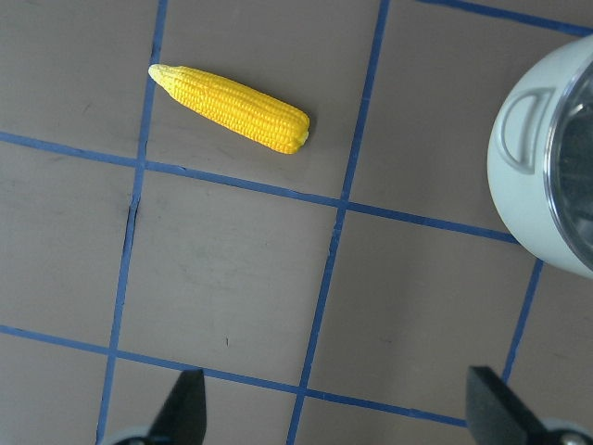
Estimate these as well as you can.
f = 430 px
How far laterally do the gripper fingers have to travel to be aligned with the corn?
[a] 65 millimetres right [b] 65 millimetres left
b
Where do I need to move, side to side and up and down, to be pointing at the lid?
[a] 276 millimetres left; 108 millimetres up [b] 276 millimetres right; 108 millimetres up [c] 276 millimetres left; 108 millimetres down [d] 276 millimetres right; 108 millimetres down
b
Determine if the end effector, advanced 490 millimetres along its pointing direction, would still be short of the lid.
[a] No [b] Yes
a
